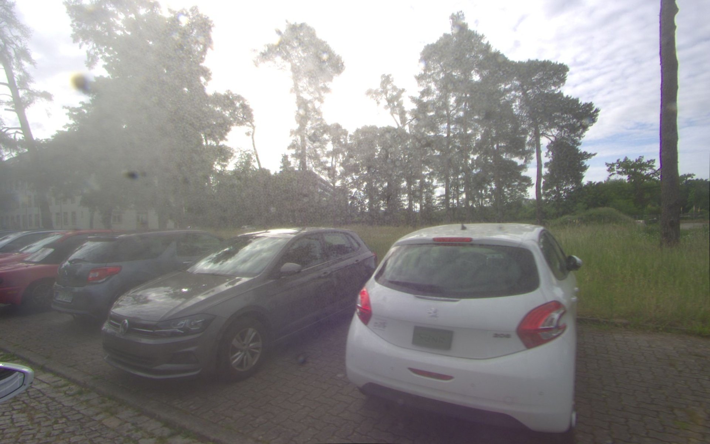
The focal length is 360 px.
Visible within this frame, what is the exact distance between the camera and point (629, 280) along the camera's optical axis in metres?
6.81

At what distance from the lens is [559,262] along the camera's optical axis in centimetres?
319

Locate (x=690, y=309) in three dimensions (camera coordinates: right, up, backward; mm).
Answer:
(4596, -1056, -4971)

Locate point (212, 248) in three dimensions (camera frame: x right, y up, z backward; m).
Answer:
(-1.99, -0.26, -5.08)

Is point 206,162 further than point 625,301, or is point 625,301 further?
point 206,162

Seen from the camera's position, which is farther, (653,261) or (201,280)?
(653,261)

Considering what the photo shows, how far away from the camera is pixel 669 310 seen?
498 centimetres

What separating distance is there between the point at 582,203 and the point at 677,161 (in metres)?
75.2

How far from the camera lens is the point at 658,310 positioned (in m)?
5.02

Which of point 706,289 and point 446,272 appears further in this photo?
point 706,289

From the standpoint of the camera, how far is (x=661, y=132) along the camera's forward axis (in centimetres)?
1186

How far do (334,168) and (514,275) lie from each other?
54.6 metres

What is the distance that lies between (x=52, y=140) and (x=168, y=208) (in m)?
17.7

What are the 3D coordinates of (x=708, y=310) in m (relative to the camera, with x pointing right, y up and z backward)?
(4.70, -1.05, -4.84)

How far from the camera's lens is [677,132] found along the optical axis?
38.0 feet

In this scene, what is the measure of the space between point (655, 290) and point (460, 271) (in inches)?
178

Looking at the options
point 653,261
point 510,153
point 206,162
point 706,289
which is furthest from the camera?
point 510,153

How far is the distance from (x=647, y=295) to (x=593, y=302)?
0.94 metres

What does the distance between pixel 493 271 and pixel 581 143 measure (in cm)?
4630

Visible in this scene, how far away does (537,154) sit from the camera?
41.2 m

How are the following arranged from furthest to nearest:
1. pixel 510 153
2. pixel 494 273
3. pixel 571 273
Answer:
1. pixel 510 153
2. pixel 571 273
3. pixel 494 273

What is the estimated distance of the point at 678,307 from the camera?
16.6 feet

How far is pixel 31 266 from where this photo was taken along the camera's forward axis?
6693mm
